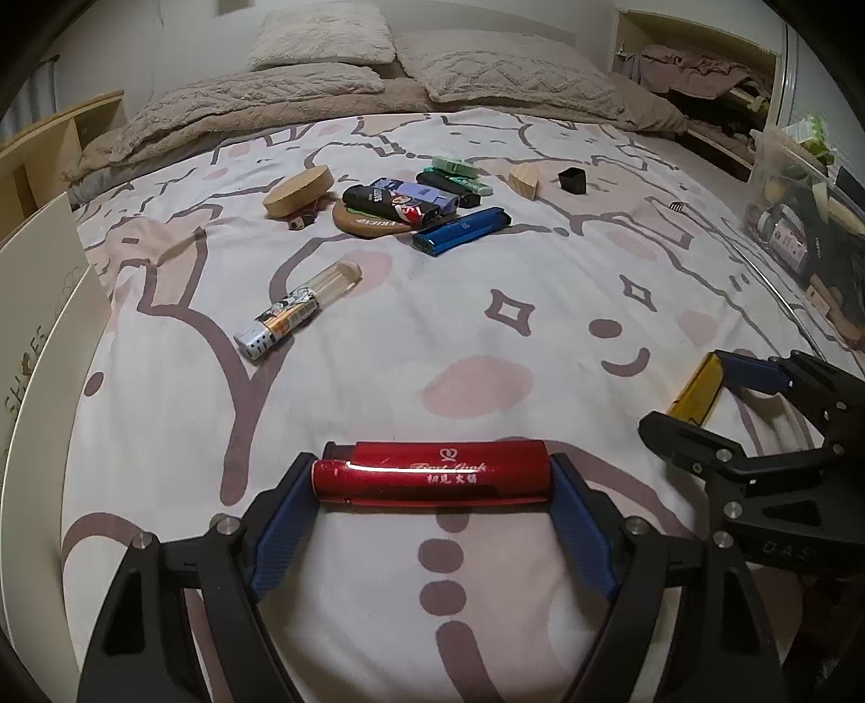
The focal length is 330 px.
Operator: Is the red lighter more than 1.5 inches wide, edge to edge? Answer yes or no.
Robot: no
Operator: how far the bed sheet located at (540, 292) from the round cork coaster located at (373, 223)
A rough figure will do.
Robot: approx. 5 inches
Operator: The bed sheet is how far from the camera? A rough figure will do.
Robot: approx. 7 inches
Operator: Which has more distance from the camera: the round cork coaster or the red lighter?
Robot: the round cork coaster
